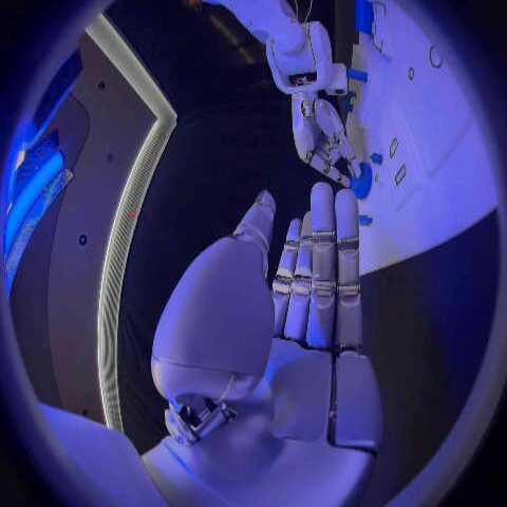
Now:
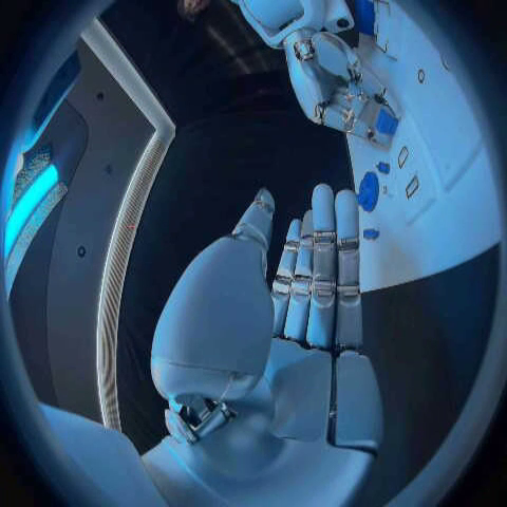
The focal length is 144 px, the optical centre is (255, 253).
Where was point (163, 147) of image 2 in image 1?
[164, 136]
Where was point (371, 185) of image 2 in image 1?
[365, 175]
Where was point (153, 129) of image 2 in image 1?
[154, 118]
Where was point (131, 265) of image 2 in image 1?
[132, 253]
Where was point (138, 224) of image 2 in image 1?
[139, 212]
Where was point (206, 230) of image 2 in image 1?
[207, 218]
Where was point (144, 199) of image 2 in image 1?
[145, 188]
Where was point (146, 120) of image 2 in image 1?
[147, 109]
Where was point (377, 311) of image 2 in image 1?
[369, 292]
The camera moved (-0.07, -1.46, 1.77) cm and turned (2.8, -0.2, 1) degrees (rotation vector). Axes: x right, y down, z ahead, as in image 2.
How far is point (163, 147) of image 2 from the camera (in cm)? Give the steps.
Match in image 1: (164, 136)
Lens distortion: too large to triangulate
Depth by eye: about 128.1 cm
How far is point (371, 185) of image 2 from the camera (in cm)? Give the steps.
Match in image 1: (365, 175)
Lens distortion: too large to triangulate
Depth by eye: about 19.6 cm
